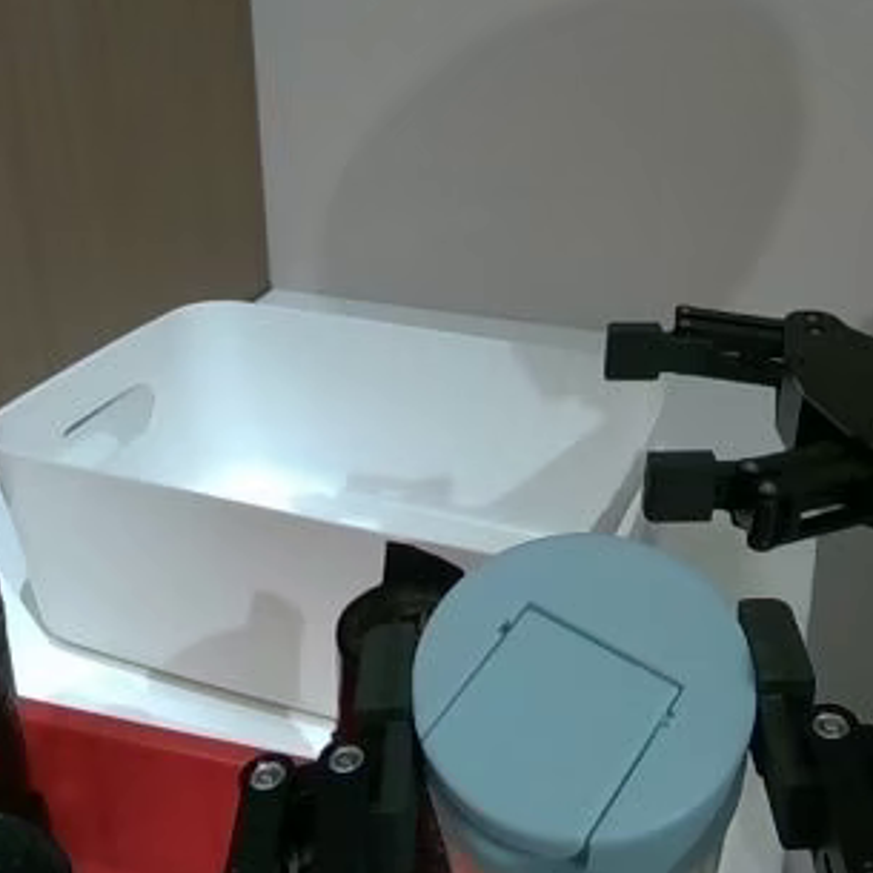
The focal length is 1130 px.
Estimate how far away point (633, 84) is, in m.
0.855
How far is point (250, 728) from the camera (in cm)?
50.6
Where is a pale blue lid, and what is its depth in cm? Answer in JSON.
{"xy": [582, 668], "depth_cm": 16.6}
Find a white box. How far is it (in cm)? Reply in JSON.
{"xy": [347, 453], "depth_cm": 68.3}
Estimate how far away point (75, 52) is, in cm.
72.7
